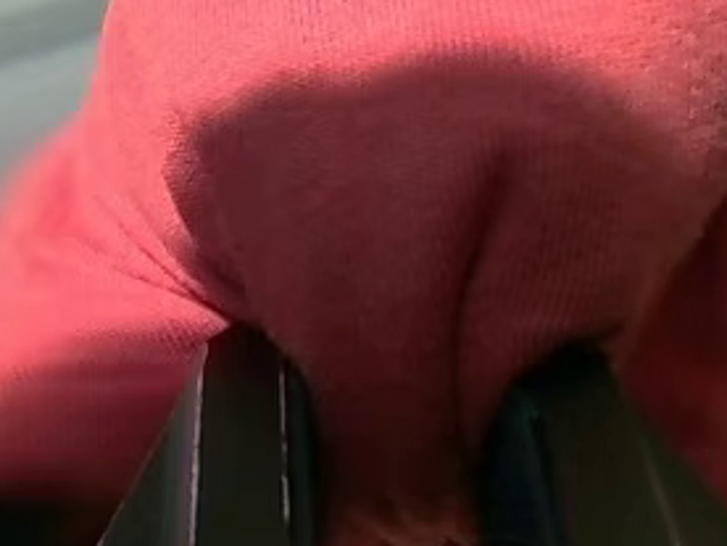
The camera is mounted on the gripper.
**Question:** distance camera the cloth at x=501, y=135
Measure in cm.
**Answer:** 8.1cm

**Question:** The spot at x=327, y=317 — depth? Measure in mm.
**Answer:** 87mm

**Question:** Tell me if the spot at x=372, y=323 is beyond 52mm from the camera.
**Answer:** yes

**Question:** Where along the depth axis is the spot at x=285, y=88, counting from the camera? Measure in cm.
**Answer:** 8.3cm

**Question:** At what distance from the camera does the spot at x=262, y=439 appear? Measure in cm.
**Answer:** 8.3cm

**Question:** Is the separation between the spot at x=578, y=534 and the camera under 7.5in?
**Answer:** yes

